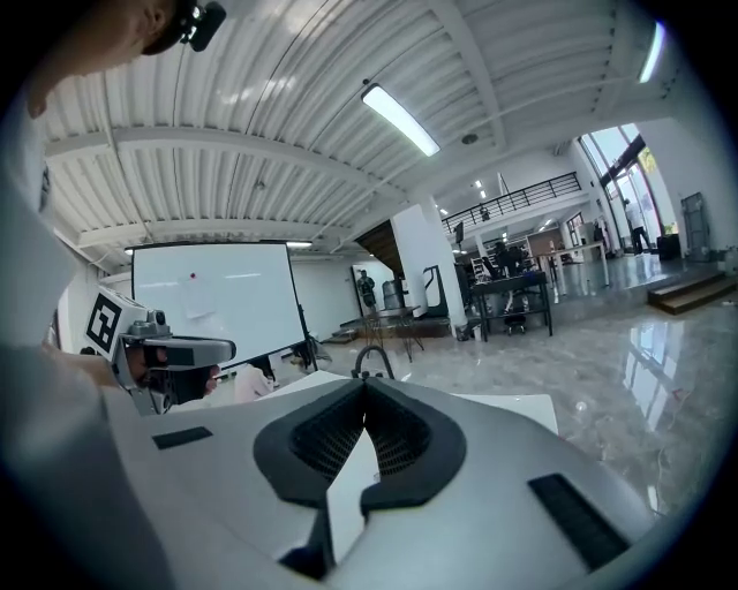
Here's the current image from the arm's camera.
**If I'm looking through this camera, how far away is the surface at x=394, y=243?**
478.7 centimeters

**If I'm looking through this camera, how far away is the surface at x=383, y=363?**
265.8 centimeters

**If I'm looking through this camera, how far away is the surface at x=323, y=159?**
183.4 centimeters

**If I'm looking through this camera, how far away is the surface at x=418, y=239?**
399.9 centimeters

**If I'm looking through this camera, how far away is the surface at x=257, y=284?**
123.5 centimeters

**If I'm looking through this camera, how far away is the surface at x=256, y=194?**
213.7 centimeters

